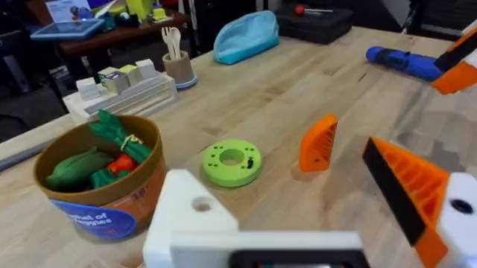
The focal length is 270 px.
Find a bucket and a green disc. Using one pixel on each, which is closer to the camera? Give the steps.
Bucket: at (109, 211), depth ≈ 28.5 cm
Green disc: at (232, 157), depth ≈ 42.4 cm
Depths: 28.5 < 42.4
Closer to the camera: bucket
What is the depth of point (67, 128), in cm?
52.8
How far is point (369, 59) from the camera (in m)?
0.664
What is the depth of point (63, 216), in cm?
36.2
